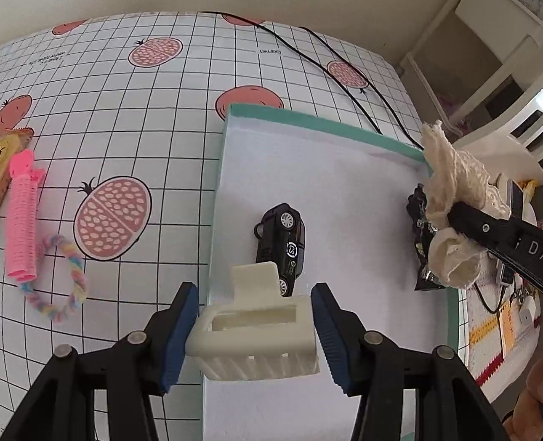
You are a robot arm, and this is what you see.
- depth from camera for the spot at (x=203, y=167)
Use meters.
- 0.203 m or so.
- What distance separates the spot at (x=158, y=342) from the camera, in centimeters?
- The depth is 7.0 cm.
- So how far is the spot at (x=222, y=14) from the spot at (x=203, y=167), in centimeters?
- I get 28.8 cm.
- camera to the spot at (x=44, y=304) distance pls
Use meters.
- About 0.129 m.
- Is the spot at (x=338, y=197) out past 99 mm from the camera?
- yes
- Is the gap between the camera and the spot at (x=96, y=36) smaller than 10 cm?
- no
